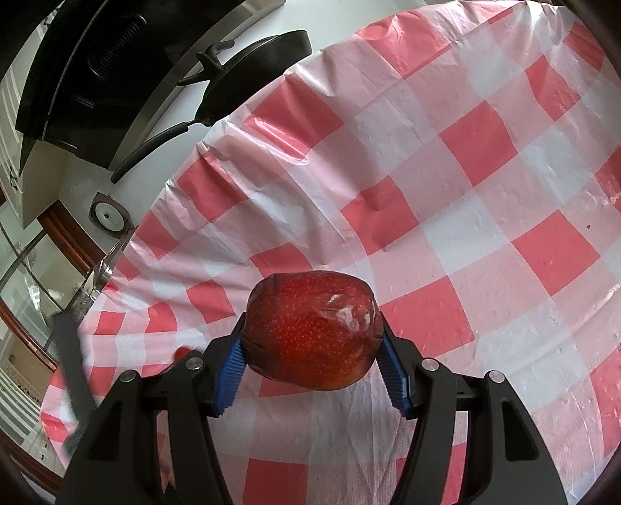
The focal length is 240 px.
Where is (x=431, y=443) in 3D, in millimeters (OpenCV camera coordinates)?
(30, 47, 41)

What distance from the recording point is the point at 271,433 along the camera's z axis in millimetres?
139

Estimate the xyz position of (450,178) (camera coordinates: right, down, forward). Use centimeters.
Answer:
(10.9, -6.2, 15.9)

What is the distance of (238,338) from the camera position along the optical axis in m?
0.094

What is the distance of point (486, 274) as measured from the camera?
12.7cm

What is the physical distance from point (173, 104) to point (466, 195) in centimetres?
90.1

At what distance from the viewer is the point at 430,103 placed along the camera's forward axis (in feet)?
0.433

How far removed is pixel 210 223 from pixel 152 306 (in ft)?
0.690

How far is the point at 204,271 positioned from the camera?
256mm

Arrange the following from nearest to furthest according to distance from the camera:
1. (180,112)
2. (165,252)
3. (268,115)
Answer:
(268,115) < (165,252) < (180,112)

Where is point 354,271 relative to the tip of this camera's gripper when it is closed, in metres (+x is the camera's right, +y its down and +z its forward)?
(0.037, -0.024, 0.082)

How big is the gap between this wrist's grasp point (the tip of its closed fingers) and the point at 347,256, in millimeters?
105

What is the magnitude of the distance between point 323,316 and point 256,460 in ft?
0.459

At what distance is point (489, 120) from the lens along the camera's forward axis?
0.124m

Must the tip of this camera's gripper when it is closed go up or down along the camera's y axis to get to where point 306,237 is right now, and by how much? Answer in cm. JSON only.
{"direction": "up", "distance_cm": 5.5}

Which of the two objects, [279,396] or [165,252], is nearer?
[279,396]

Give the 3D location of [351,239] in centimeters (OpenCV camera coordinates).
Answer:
(3.6, -1.7, 21.5)

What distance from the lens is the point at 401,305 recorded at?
0.520 ft

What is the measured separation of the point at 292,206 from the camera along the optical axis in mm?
193

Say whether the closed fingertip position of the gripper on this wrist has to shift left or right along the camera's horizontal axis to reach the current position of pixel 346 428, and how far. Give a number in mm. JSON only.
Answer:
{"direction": "right", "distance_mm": 19}

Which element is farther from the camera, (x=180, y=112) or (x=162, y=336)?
(x=180, y=112)

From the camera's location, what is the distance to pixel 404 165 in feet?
0.555

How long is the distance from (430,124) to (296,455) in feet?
0.821

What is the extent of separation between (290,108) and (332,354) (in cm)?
16.0

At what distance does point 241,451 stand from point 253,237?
191mm

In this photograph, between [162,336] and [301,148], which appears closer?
[301,148]

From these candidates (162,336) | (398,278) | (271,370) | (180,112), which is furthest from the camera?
(180,112)
